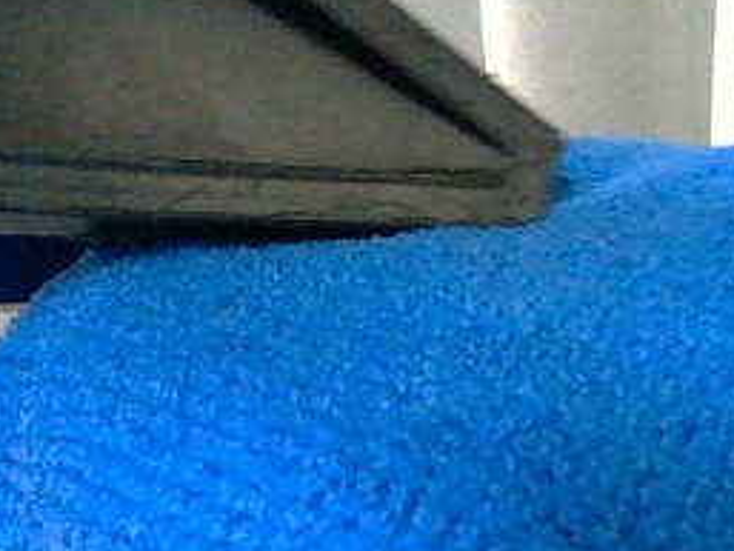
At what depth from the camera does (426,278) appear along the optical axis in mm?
87

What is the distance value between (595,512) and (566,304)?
0.021 meters

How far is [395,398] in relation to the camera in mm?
73

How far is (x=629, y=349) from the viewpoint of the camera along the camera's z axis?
3.01 inches

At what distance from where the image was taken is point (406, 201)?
9.2 cm

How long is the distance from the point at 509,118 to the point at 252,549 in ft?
0.141

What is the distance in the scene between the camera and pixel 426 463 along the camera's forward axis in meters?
0.068

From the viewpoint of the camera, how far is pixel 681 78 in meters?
0.560

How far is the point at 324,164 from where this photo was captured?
9.0 centimetres

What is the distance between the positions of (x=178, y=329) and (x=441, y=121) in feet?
0.088

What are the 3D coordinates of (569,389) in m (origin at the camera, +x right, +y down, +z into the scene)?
(0.013, 0.007, 0.073)

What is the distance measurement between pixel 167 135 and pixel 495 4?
0.513 meters

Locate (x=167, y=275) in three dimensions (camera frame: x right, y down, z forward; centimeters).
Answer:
(-1.6, 0.0, 9.0)

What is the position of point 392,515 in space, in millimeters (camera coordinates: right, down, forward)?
(2, 14, 65)

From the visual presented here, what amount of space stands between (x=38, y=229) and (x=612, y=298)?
4.4 centimetres

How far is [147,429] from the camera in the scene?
7.7 cm

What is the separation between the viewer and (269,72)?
0.090 metres
